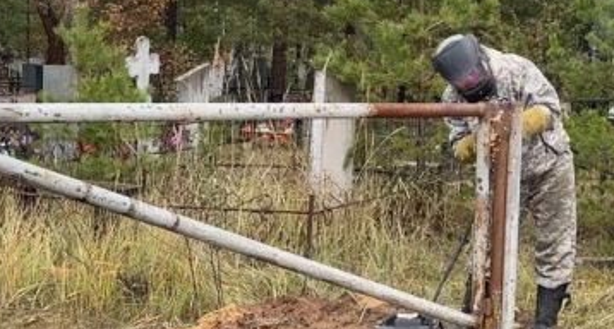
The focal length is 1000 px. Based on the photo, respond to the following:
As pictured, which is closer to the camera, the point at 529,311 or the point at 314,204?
the point at 529,311

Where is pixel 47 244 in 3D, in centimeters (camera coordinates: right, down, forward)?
(-150, 46, 617)

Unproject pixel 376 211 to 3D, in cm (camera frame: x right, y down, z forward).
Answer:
(49, 33, 704)

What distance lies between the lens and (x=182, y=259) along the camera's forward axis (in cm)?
587

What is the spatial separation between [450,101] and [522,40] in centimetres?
598

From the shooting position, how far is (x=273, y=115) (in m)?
3.61

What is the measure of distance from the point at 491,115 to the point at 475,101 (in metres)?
0.24

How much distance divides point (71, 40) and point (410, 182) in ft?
10.2

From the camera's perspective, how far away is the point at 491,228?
13.0 ft

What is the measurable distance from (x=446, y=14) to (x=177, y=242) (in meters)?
3.00

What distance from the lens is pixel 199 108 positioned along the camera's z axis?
349 cm

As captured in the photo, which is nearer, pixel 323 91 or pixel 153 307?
pixel 153 307

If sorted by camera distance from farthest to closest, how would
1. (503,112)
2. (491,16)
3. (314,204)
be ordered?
(491,16)
(314,204)
(503,112)

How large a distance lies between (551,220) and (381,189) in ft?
10.4

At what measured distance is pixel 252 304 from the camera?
5284 millimetres

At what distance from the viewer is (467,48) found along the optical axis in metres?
4.10

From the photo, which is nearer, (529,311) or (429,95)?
(529,311)

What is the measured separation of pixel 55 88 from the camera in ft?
42.4

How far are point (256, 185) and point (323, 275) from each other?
3390 mm

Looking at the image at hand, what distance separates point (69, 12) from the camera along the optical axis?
57.8 ft

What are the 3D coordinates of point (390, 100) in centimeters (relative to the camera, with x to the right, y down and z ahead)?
(69, -53, 822)

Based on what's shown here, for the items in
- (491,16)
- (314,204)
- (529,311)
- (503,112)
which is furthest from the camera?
(491,16)

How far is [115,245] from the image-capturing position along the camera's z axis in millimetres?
6116
